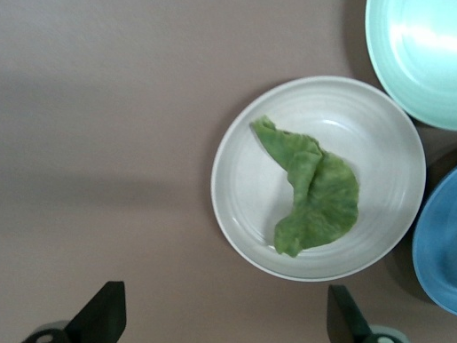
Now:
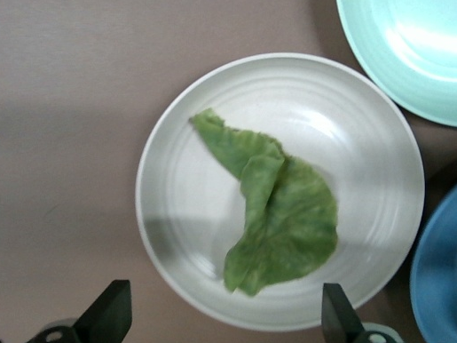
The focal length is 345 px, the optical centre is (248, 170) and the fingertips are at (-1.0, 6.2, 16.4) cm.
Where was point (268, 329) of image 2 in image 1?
[305, 280]
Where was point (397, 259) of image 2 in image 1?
[403, 228]
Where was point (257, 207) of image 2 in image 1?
[302, 191]
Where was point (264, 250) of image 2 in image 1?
[304, 222]
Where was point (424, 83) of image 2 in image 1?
[428, 95]
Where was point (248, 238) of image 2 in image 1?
[295, 214]
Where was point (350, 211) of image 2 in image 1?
[368, 192]
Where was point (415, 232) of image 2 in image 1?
[418, 207]
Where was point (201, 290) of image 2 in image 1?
[255, 252]
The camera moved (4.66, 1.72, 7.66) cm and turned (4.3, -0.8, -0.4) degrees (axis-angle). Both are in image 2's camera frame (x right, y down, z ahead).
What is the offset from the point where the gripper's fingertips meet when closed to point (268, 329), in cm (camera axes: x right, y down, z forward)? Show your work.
Same point in image 1: (305, 280)
Lens distortion: small
Without the rotation = (305, 280) rotated by (-4.3, 0.8, 0.4) degrees = (311, 310)
Shift in x = 311 - 268 = 43 px
Pixels from centre = 311 - 248 = 63 px
Depth = (focal length * move right - pixels from centre * move ahead) / shift = (345 * 4.66 - 63 * 7.66) / 43 = (1607.7 - 482.58) / 43 = 1125.12 / 43 = 26.2 cm
Right of the camera = (x - centre x) * depth / focal length = (268 - 248) * 26.2 / 345 = 1.5 cm
Down from the camera = (y - centre y) * depth / focal length = (329 - 170) * 26.2 / 345 = 12.1 cm
From the fingertips = (right, down, depth) - fingertips = (1.5, 12.1, 26.2) - (-1.0, 6.2, 16.4) = (2.5, 5.9, 9.8) cm
Between the fingers? no
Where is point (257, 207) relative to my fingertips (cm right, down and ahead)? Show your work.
Same point in image 1: (302, 191)
Lens distortion: small
Without the rotation = (302, 191) rotated by (-4.3, 0.8, 0.4) degrees = (307, 218)
Shift in x = 307 - 257 = 50 px
Pixels from centre = 307 - 248 = 59 px
Depth = (focal length * move right - pixels from centre * move ahead) / shift = (345 * 4.66 - 59 * 7.66) / 50 = (1607.7 - 451.94) / 50 = 1155.76 / 50 = 23.1 cm
Right of the camera = (x - centre x) * depth / focal length = (257 - 248) * 23.1 / 345 = 0.6 cm
Down from the camera = (y - centre y) * depth / focal length = (207 - 170) * 23.1 / 345 = 2.5 cm
From the fingertips = (right, down, depth) - fingertips = (0.6, 2.5, 23.1) - (-1.0, 6.2, 16.4) = (1.6, -3.7, 6.7) cm
Between the fingers? no
